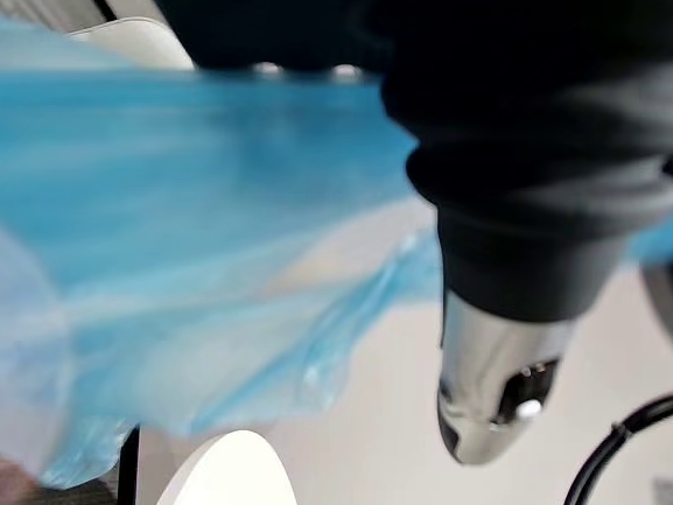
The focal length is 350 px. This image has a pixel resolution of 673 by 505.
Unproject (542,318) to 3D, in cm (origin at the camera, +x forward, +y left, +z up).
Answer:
(8.4, -5.0, -1.6)

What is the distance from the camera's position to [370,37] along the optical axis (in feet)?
0.17

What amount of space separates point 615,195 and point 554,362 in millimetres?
53

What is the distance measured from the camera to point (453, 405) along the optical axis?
12.3cm

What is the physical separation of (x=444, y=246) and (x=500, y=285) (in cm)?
1.6

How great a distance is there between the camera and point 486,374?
0.10m

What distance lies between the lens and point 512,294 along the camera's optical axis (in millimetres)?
82

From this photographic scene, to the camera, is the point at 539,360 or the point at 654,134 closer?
the point at 654,134

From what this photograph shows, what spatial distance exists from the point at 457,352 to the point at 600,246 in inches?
2.05

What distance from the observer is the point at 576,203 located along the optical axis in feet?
0.21

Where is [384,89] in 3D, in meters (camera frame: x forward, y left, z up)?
(0.062, -0.008, 0.028)

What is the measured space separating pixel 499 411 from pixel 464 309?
47 mm

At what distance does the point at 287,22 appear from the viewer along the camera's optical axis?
0.05 metres

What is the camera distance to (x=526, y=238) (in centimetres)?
7.0

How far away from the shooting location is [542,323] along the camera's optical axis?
85mm

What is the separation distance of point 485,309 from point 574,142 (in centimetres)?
4.5

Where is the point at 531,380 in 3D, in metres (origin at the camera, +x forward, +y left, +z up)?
(0.102, -0.058, -0.038)

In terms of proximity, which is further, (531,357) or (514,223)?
(531,357)

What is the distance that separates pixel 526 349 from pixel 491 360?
0.037 ft

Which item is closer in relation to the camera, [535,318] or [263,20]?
[263,20]

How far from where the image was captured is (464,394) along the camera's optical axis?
11.6 centimetres
